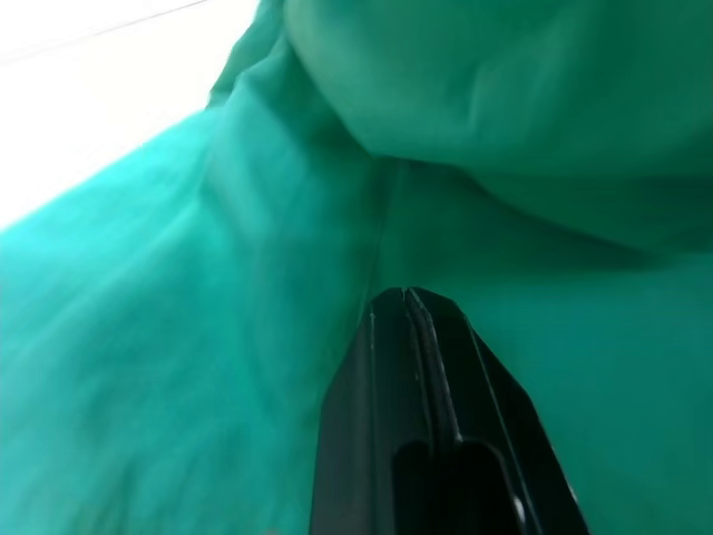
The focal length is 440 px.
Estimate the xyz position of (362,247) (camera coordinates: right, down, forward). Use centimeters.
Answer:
(0.2, -0.4, 10.2)

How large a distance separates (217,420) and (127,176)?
76mm

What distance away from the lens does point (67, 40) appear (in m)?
0.198

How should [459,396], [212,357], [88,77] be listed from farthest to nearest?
[88,77], [212,357], [459,396]

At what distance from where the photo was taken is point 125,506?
73 mm

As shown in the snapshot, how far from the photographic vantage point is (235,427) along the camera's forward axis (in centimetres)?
8.1

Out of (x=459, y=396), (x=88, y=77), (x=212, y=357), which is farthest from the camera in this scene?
(x=88, y=77)

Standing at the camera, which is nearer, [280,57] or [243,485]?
[243,485]

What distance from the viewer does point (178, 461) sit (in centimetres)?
7.7

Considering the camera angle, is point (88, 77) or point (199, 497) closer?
point (199, 497)

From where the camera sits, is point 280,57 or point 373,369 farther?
point 280,57

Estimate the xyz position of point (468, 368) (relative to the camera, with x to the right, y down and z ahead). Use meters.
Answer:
(0.017, 0.015, 0.065)

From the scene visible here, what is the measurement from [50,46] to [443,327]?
0.222 metres

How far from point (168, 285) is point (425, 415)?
0.208 ft

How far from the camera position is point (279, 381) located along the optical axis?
85 millimetres

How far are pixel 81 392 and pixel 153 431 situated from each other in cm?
1.5

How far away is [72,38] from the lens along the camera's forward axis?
0.653 feet

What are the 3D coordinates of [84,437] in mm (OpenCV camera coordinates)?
(-48, 30, 77)

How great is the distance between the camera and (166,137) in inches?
5.11

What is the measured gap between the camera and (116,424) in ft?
0.259

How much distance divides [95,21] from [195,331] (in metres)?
0.203

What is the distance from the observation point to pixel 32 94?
16.6 cm

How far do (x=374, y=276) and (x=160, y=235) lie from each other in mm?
52
